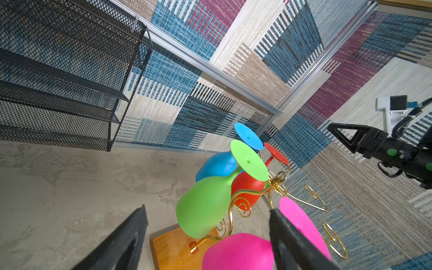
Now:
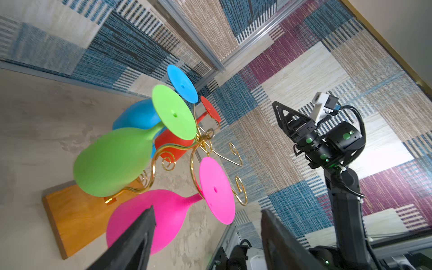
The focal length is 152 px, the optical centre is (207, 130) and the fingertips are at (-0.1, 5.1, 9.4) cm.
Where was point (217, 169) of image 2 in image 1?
[298, 210]
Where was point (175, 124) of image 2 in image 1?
[250, 169]
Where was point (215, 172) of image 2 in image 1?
[297, 212]
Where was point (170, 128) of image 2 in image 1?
[248, 172]
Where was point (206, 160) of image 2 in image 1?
[285, 200]
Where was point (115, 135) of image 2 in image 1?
[202, 183]
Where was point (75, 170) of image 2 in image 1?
[177, 215]
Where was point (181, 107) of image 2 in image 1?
[252, 154]
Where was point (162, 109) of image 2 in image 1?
[239, 158]
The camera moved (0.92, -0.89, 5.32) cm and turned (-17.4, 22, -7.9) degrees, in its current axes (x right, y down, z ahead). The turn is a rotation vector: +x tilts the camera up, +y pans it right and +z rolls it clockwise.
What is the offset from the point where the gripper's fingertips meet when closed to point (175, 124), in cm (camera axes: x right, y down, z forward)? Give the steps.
Same point in image 1: (250, 169)
Lens distortion: small
With the camera's turn undone = (250, 169) rotated by (17.4, -22, 7.9) degrees = (188, 122)
Disparity in x = 188 - 175 = 13 px
Pixels from centre = 188 - 207 = -19 px
Depth = (focal length × move right - pixels from centre × move ahead) / disparity = (152 × 0.92 - (-19) × 5.32) / 13 = (139.84 - (-101.08)) / 13 = 240.92 / 13 = 18.5 cm
Right of the camera = (x - centre x) × depth / focal length = (175 - 207) × 18.5 / 152 = -3.9 cm
Down from the camera = (y - centre y) × depth / focal length = (124 - 130) × 18.5 / 152 = -0.7 cm
From the fingertips = (right, down, depth) - fingertips = (-3.9, -0.7, 18.5) - (-0.1, 5.1, 9.4) = (-3.8, -5.8, 9.1) cm
Is that point where the fingertips would close? no
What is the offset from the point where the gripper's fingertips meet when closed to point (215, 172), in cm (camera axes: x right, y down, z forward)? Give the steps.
Same point in image 1: (297, 212)
Lens distortion: small, but non-square pixels can throw off triangulation
Depth ≈ 20.7 cm
Right of the camera ≈ 1.1 cm
Down from the camera ≈ 5.3 cm
From the fingertips = (right, down, depth) - fingertips = (1.1, 5.3, 20.7) - (-0.1, 5.1, 9.4) = (1.2, 0.2, 11.3) cm
Is that point where the fingertips would close? no
